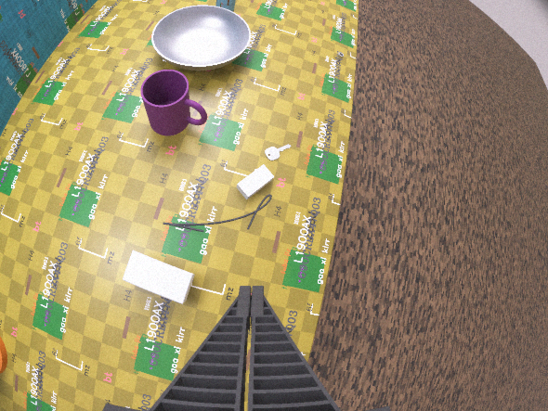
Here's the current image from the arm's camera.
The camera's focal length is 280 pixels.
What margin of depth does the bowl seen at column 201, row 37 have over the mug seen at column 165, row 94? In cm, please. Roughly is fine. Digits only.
8
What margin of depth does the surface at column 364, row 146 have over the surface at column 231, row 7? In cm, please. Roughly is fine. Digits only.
89
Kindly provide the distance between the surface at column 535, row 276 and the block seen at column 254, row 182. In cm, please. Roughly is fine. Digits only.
263
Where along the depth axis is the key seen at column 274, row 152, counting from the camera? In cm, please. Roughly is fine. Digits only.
47
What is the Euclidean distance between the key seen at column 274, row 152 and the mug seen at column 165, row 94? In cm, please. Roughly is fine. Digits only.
21
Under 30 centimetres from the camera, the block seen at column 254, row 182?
no
